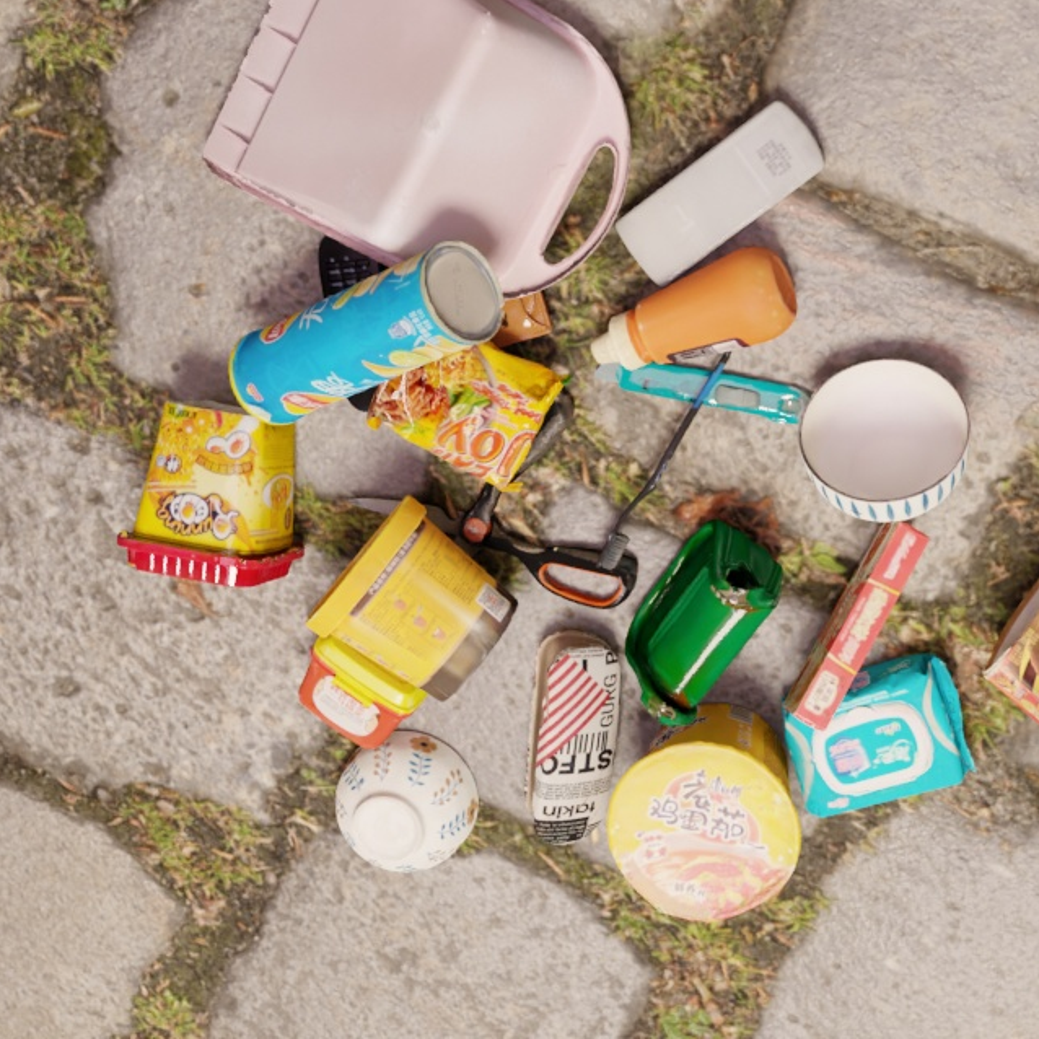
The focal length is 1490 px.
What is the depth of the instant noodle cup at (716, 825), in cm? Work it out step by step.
Opposite edges: (706, 703), (706, 922)
Real size ≈ 16.2 cm
Size in the image = 922 − 703 = 219 px
Depth = focal length × real size / size in the image = 1490 × 16.2 / 219 = 110.2 cm
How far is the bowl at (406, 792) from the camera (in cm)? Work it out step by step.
Opposite edges: (335, 801), (478, 801)
Real size ≈ 11.3 cm
Size in the image = 478 − 335 = 143 px
Depth = focal length × real size / size in the image = 1490 × 11.3 / 143 = 117.7 cm
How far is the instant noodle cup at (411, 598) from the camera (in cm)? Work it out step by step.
Opposite edges: (425, 506), (319, 637)
Real size ≈ 12.2 cm
Size in the image = √((425 − 319)² + (637 − 506)²) = 169 px
Depth = focal length × real size / size in the image = 1490 × 12.2 / 169 = 107.6 cm
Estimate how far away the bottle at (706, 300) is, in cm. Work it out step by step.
Opposite edges: (590, 346), (793, 283)
Real size ≈ 14.9 cm
Size in the image = √((793 − 590)² + (346 − 283)²) = 213 px
Depth = focal length × real size / size in the image = 1490 × 14.9 / 213 = 104.2 cm
